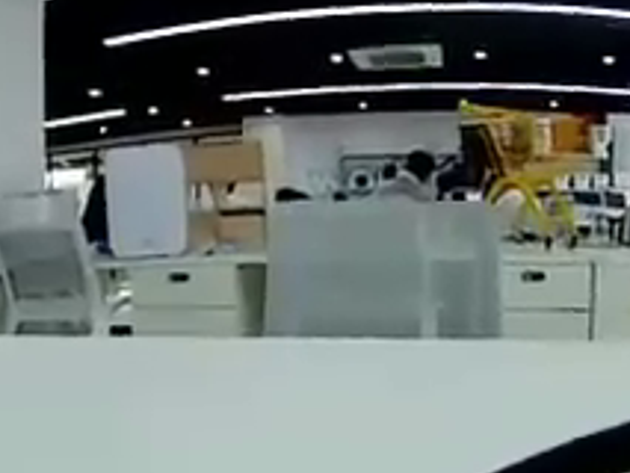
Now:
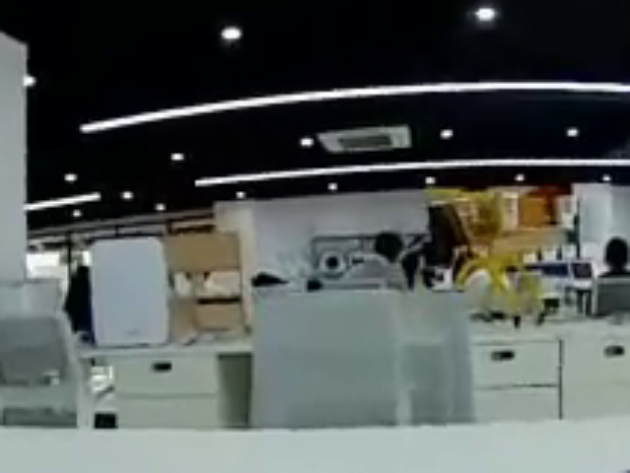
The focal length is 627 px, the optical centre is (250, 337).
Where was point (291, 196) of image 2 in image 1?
[320, 113]
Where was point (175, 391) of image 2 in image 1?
[193, 302]
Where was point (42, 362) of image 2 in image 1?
[58, 274]
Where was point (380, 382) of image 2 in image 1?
[405, 299]
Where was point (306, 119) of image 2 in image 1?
[335, 35]
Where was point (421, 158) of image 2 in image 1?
[454, 78]
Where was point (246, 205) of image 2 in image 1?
[275, 121]
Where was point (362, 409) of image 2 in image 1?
[384, 325]
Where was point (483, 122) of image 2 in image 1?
[518, 45]
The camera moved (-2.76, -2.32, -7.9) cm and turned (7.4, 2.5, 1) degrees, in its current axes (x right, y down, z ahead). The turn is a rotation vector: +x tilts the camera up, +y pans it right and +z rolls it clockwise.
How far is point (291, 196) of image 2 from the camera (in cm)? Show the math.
Same point in image 1: (320, 113)
Lens distortion: too large to triangulate
Estimated depth: about 552.4 cm
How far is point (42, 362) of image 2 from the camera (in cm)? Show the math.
Same point in image 1: (58, 274)
Lens distortion: too large to triangulate
Estimated depth: about 236.1 cm
